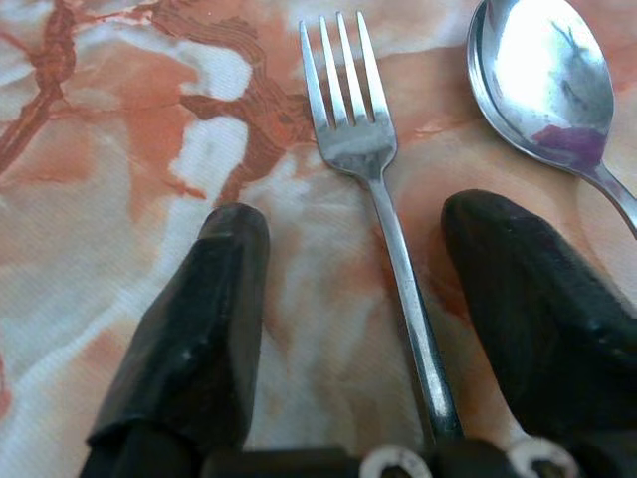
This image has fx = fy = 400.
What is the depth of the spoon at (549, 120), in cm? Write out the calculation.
Physical size ≈ 3.2 cm
Edge pixels: (497, 132), (613, 107)
Apparent size = sqrt((613 - 497)^2 + (132 - 107)^2) = 119 px
Depth = focal length * physical size / apparent size = 400 * 3.2 / 119 = 10.8 cm
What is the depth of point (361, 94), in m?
0.12
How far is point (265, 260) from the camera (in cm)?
9.8
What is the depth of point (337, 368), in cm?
9.1
